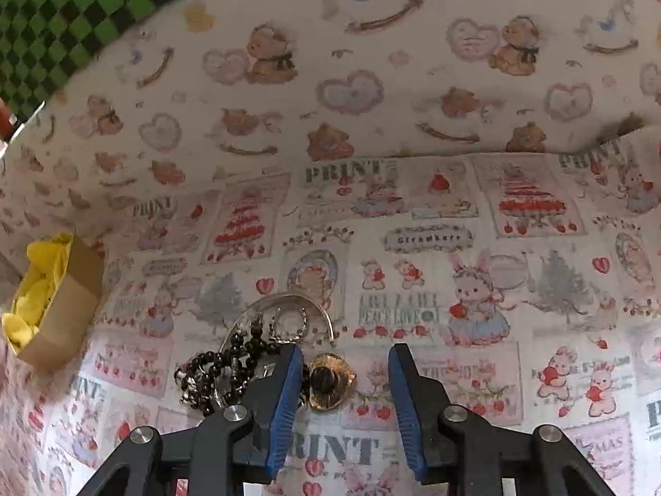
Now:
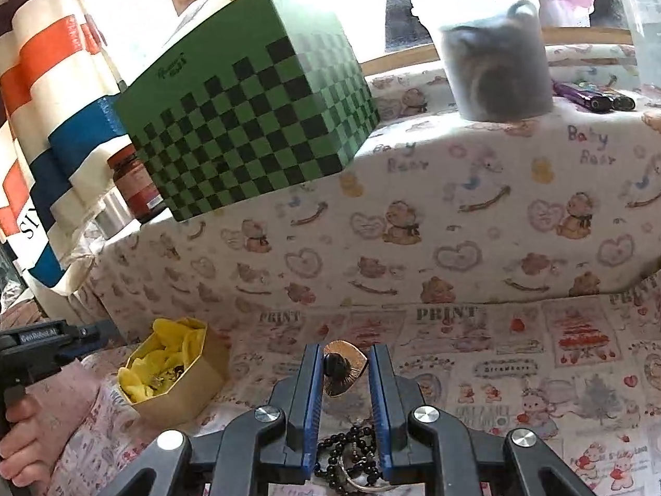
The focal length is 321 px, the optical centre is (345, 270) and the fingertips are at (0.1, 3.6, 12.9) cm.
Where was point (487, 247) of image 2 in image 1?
[390, 78]
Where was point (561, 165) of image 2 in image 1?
out of view
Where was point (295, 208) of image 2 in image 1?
[138, 65]
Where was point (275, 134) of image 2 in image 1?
out of view
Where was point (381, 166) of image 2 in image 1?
out of view
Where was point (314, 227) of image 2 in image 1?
[163, 83]
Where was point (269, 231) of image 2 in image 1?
[115, 103]
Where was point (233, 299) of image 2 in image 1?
[102, 198]
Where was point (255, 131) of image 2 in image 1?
out of view
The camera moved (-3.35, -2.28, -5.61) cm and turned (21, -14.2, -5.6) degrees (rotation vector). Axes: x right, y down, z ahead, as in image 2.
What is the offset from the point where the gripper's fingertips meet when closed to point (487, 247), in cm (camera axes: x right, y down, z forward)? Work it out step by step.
Same point in image 1: (390, 78)
Lens distortion: too large to triangulate
Depth ≈ 22.0 cm
Right of the camera ≈ 10.5 cm
Down from the camera ≈ -1.7 cm
From the fingertips = (right, down, depth) − fingertips = (10.5, -1.7, 22.0) − (0.1, 3.6, 12.9) = (10.4, -5.3, 9.1) cm
Between the fingers? no
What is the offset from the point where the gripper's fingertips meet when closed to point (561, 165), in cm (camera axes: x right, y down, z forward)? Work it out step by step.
Same point in image 1: out of view, so can't triangulate
Depth ≈ 16.4 cm
Right of the camera ≈ 13.9 cm
Down from the camera ≈ -6.7 cm
From the fingertips = (right, down, depth) − fingertips = (13.9, -6.7, 16.4) − (0.1, 3.6, 12.9) = (13.8, -10.3, 3.5) cm
Between the fingers? no
